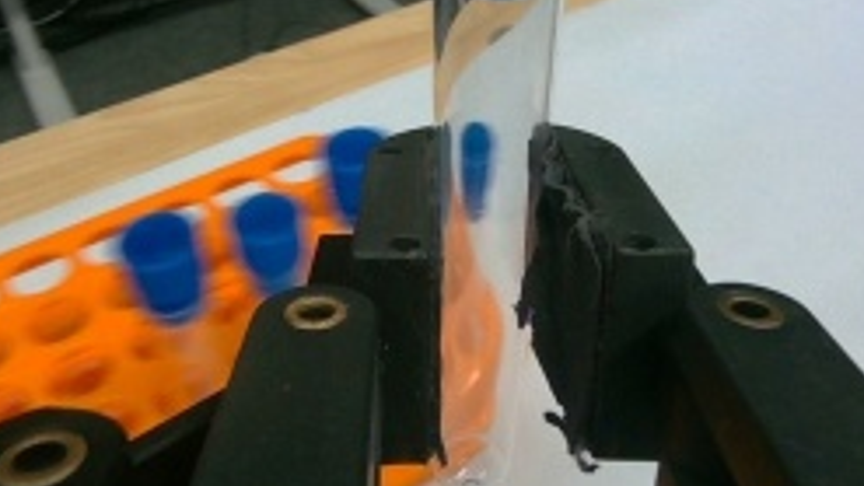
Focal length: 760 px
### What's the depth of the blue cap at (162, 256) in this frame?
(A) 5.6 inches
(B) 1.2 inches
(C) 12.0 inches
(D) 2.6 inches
(A)

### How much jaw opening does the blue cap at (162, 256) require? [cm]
1.2 centimeters

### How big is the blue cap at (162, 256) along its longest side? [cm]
2.3 centimeters

